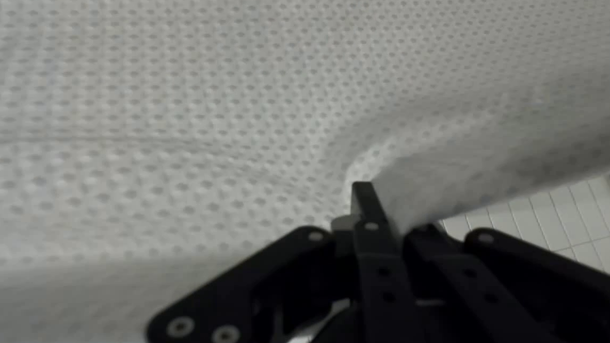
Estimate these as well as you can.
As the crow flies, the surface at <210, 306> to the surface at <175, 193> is 0.11 metres.
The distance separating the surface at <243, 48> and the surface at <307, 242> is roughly 0.15 metres.
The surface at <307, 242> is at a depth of 0.11 metres.
